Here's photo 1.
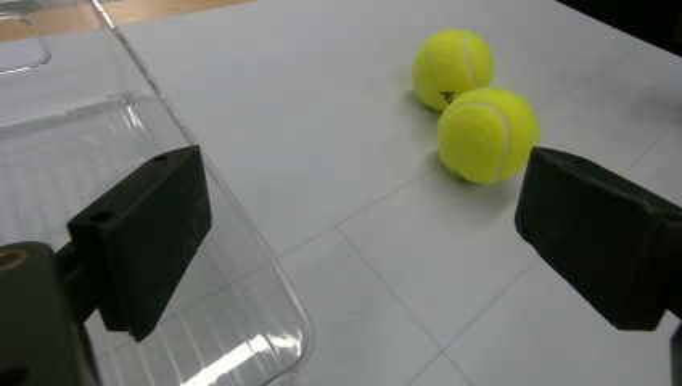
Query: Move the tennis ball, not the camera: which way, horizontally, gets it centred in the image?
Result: Left.
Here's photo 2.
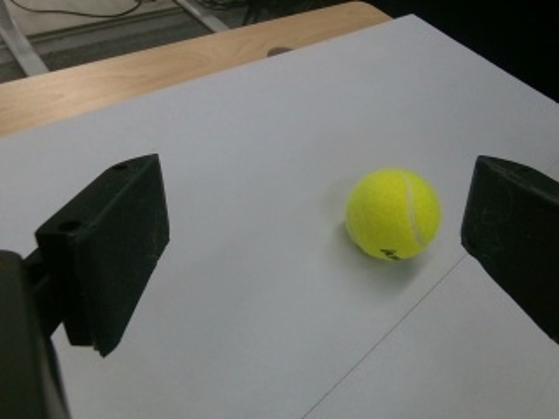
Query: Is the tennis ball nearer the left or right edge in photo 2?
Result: Right.
